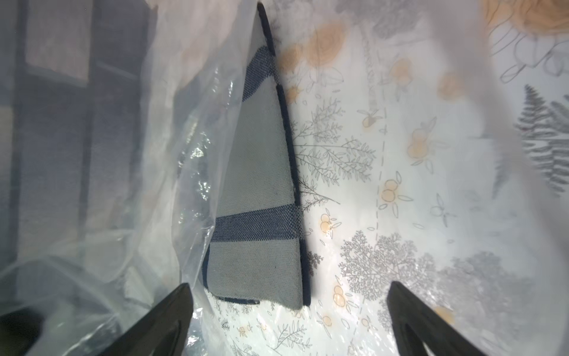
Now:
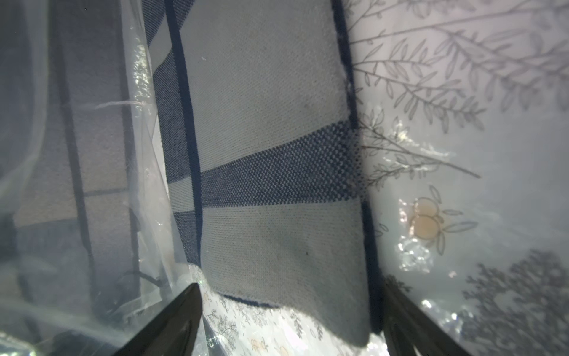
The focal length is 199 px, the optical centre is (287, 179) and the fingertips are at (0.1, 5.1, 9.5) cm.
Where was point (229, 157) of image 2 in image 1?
[232, 211]
